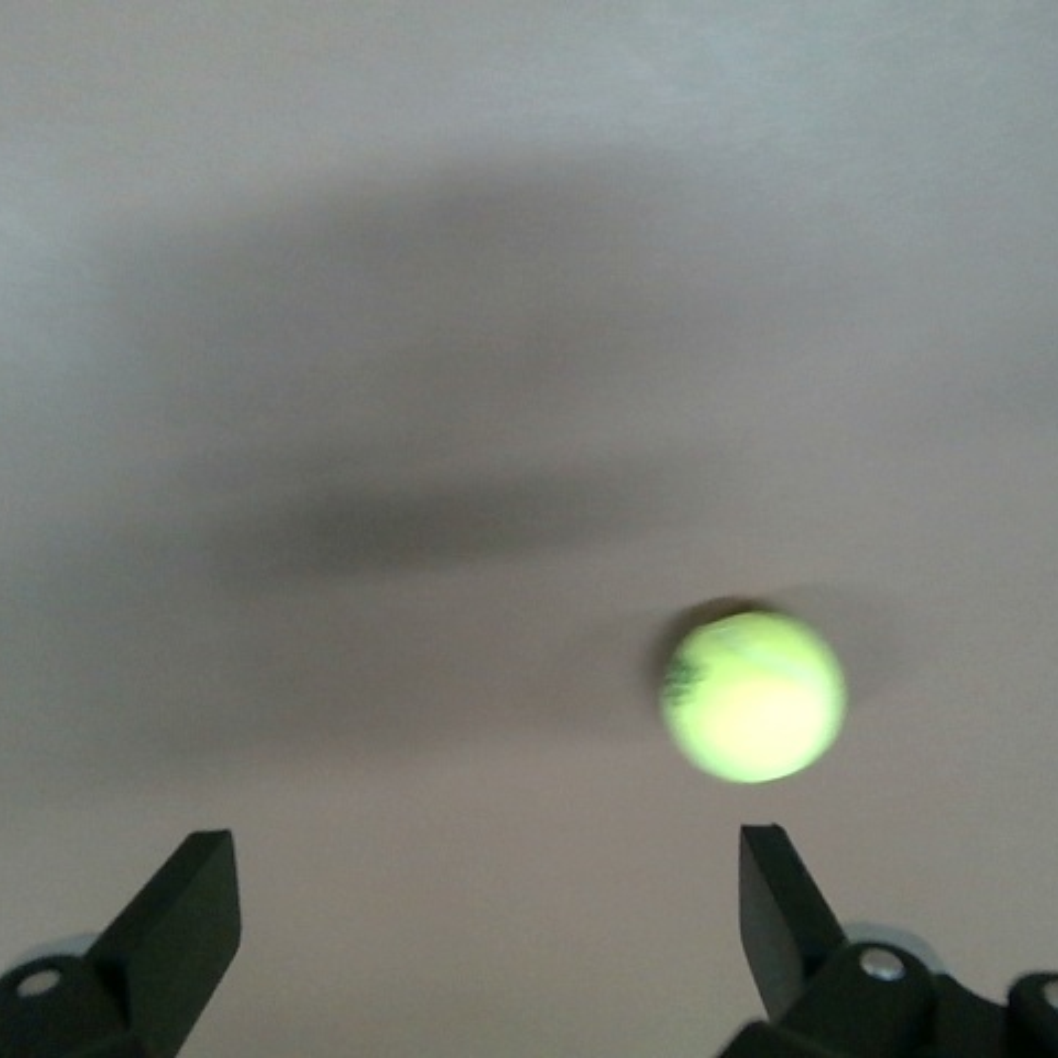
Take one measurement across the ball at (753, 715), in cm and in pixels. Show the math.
Actual size: about 6.8 cm
Edge pixels: (753, 611), (753, 781)
Size in the image = 781 - 611 = 170 px
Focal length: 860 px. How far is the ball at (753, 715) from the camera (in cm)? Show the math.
Distance from the camera = focal length * actual size / size in the image = 860 * 6.8 / 170 = 34.4 cm
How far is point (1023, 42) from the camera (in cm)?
28.7
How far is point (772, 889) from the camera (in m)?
0.126
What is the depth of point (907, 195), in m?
0.308
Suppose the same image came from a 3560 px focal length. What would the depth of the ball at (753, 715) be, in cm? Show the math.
Distance from the camera = focal length * actual size / size in the image = 3560 * 6.8 / 170 = 142.4 cm
